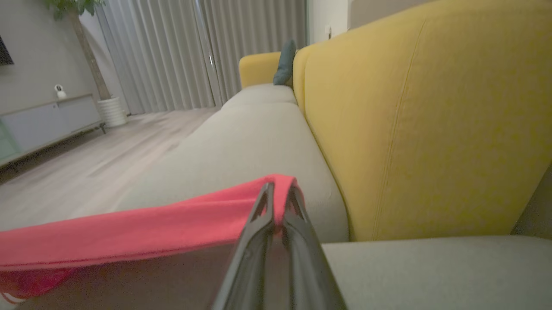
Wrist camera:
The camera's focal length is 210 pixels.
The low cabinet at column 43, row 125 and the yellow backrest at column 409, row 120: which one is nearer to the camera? the yellow backrest
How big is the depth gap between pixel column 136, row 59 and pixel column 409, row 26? 113.1 in
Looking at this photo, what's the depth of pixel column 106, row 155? 72.7 in
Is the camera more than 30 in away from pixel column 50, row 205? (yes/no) yes
